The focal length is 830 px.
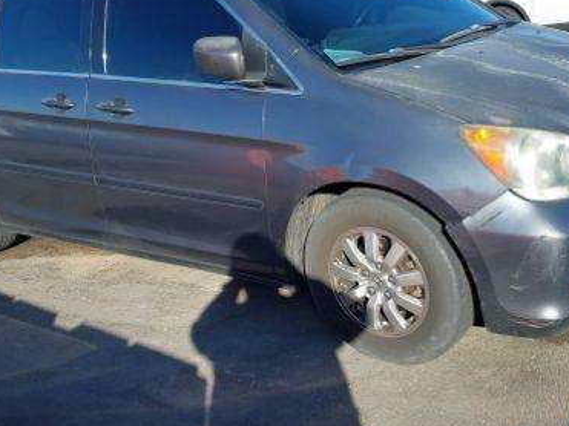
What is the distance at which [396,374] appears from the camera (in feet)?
11.6

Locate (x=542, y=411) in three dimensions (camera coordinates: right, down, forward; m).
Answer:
(0.98, 0.75, 3.17)

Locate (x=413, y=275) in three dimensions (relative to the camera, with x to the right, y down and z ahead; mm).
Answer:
(530, 255, 3421)

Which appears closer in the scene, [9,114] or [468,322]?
[468,322]

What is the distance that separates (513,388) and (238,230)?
1.41 meters

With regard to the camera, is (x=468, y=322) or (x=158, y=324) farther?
(x=158, y=324)

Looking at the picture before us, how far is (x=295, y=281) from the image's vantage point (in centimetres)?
386

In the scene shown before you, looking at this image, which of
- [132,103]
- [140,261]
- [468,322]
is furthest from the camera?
[140,261]

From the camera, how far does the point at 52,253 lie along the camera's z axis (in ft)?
18.0

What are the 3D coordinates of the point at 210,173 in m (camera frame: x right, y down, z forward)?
(-0.34, -0.18, 3.88)

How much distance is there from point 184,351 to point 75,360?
20.6 inches

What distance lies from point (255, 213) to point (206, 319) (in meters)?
0.73

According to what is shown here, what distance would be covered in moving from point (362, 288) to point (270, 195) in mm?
582

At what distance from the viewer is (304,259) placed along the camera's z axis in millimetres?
3752

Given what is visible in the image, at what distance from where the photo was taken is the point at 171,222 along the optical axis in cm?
417

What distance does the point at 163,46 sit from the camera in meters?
4.06

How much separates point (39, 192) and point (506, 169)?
278 cm

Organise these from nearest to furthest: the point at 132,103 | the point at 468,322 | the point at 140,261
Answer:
the point at 468,322
the point at 132,103
the point at 140,261

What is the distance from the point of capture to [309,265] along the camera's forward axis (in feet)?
12.2

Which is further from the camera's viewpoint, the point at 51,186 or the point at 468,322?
the point at 51,186

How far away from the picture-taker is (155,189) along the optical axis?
4135 millimetres

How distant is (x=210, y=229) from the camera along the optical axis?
402cm

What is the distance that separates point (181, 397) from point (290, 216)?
2.94 ft
